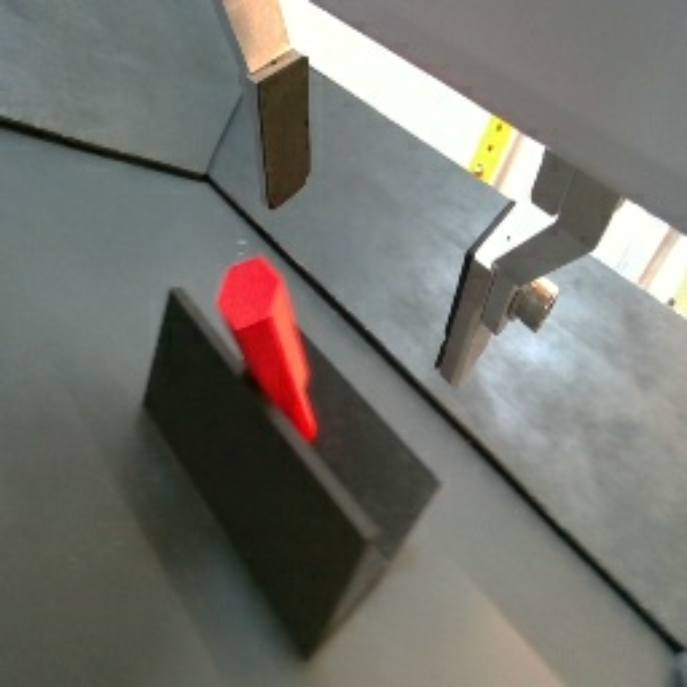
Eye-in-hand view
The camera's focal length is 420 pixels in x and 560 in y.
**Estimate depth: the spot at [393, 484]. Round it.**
21 cm

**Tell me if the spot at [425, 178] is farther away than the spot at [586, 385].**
yep

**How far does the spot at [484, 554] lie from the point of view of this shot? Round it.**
25 cm

